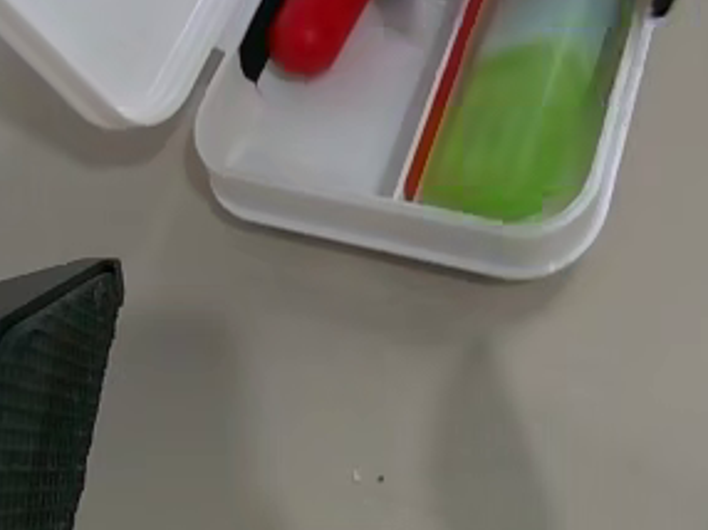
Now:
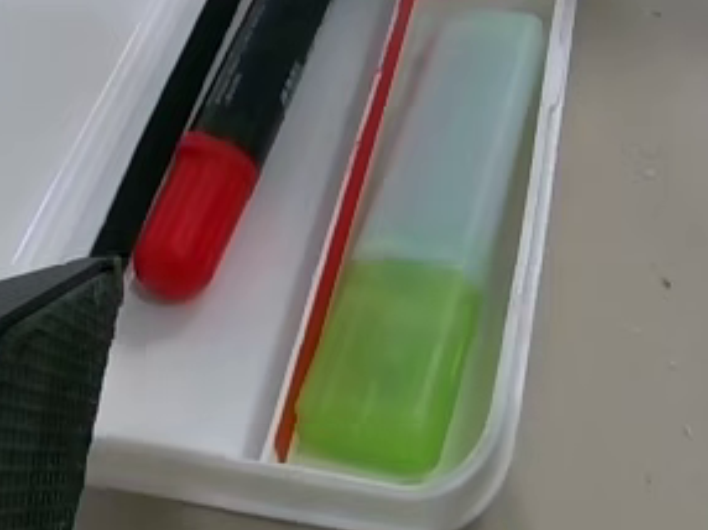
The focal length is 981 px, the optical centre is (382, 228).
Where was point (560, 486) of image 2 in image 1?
[643, 246]
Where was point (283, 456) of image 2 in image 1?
[410, 197]
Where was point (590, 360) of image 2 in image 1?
[680, 145]
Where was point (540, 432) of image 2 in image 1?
[630, 201]
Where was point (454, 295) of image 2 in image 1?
[564, 77]
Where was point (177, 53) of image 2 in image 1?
out of view
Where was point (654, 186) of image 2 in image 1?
out of view
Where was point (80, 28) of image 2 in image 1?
out of view
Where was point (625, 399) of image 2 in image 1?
out of view
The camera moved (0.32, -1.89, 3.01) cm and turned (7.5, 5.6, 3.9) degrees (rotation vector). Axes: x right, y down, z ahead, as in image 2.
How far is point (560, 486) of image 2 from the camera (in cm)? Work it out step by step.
Match in image 1: (643, 246)
Lens distortion: small
Without the rotation = (643, 246) rotated by (-7.5, -5.6, -3.9) degrees = (550, 359)
Shift in y = 359 - 486 = -127 px
Pixels from centre = 359 - 228 = 131 px
Depth = (focal length · move down - pixels from centre · move ahead) / shift = (981 · (-1.89) - 131 · 3.01) / (-127) = (-1854.09 - 394.31) / (-127) = -2248.4 / (-127) = 17.7 cm
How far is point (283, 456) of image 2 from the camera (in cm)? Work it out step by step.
Match in image 1: (410, 197)
Lens distortion: small
Without the rotation = (410, 197) rotated by (-7.5, -5.6, -3.9) degrees = (316, 327)
Shift in y = 327 - 456 = -129 px
Pixels from centre = 327 - 228 = 99 px
Depth = (focal length · move down - pixels from centre · move ahead) / shift = (981 · (-1.89) - 99 · 3.01) / (-129) = (-1854.09 - 297.99) / (-129) = -2152.08 / (-129) = 16.7 cm
